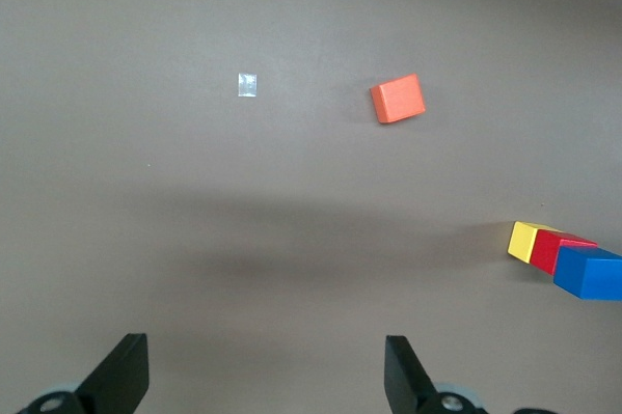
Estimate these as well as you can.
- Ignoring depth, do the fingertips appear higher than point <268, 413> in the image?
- Yes.
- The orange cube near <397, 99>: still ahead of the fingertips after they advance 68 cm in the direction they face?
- no
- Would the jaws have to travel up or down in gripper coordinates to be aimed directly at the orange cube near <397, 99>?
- Move up.
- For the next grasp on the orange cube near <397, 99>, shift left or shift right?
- I'd say right.
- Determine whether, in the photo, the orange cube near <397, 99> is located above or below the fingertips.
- In the photo, the orange cube near <397, 99> is above the fingertips.
